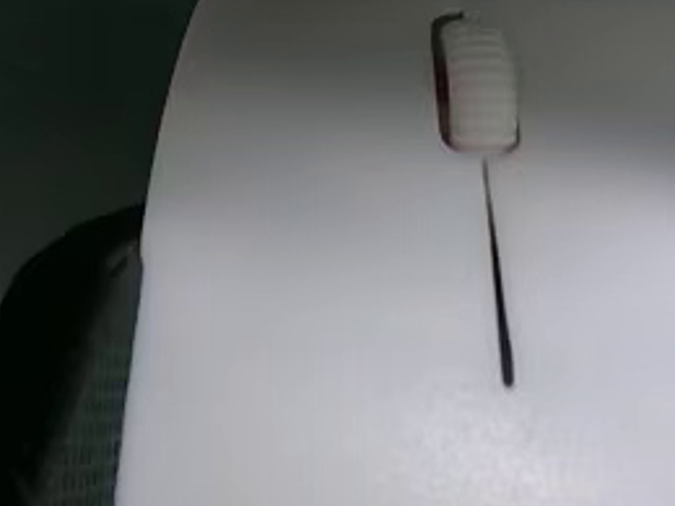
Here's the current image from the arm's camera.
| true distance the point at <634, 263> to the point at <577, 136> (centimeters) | 1.3 |
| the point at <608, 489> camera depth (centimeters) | 7.3 |
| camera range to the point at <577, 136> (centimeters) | 8.7 |
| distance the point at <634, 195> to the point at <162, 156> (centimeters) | 3.9 |
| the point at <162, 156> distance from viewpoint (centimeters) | 8.7 |
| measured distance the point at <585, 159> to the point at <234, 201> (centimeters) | 2.9 |
